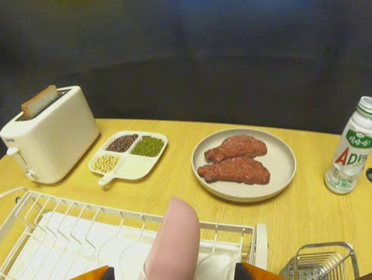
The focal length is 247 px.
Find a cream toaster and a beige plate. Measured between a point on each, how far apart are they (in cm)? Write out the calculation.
Cream toaster: pixel (54, 136), depth ~ 46.5 cm
Beige plate: pixel (269, 144), depth ~ 49.6 cm
Gap across the image ~ 45.2 cm
Depth gap = 49.6 - 46.5 = 3.1 cm
Total distance = sqrt(gap across the image**2 + depth gap**2) = sqrt(45.2**2 + 3.1**2) = 45.3 cm
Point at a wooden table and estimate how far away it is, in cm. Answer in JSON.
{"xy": [366, 223], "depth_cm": 31.5}
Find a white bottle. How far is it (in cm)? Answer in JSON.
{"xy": [352, 147], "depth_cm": 30.7}
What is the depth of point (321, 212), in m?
0.355
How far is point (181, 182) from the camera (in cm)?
46.2
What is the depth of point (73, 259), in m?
0.344
